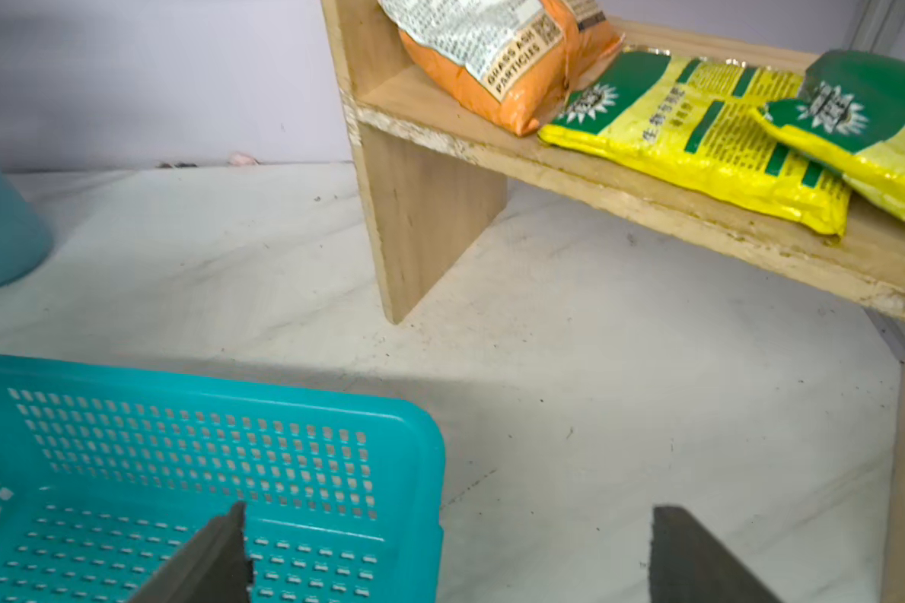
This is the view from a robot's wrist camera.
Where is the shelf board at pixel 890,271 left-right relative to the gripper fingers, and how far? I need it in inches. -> right: 6.8 in
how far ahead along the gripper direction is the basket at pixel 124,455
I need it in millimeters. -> 195 mm
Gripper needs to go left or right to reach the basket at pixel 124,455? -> left
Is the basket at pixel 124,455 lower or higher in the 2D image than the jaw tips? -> higher
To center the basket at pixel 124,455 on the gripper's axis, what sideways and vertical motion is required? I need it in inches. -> left: 8.8 in, down: 7.6 in
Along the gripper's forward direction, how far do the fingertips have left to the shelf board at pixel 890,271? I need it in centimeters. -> 11.4 cm
